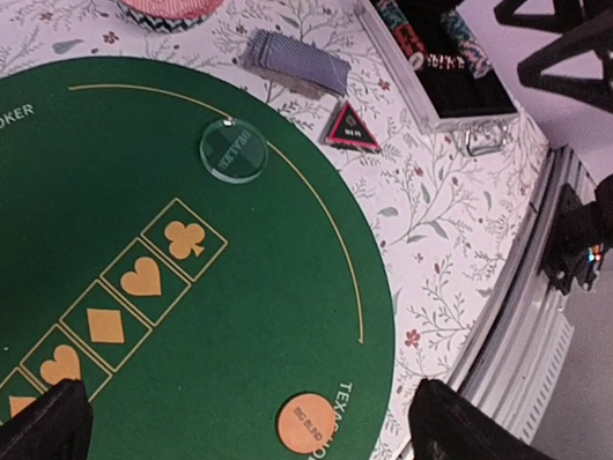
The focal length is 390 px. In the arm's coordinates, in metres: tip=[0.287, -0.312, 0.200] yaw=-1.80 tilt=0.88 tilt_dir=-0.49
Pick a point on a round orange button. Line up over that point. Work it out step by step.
Round orange button: at (307, 424)
Spot straight below the gripper: (172, 376)
Error right in the picture ≈ 0.104 m
Error up in the picture ≈ -0.039 m
Picture right, in the arm's axes = (cos(yaw), sin(yaw)) = (cos(-1.80), sin(-1.80)) = (-0.227, -0.974)
Picture up, in the arm's axes = (-sin(yaw), cos(yaw)) = (0.974, -0.227)
Move = error right × picture right + error up × picture up = 0.104 × (-0.227, -0.974) + (-0.039) × (0.974, -0.227) = (-0.062, -0.092) m
Target = tip + move = (0.287, -0.312) + (-0.062, -0.092) = (0.225, -0.404) m
Length of the move = √((-0.062)² + (-0.092)²) = 0.111 m
Lined up before moving (within 0.02 m)? 0.111 ≥ 0.02, so no
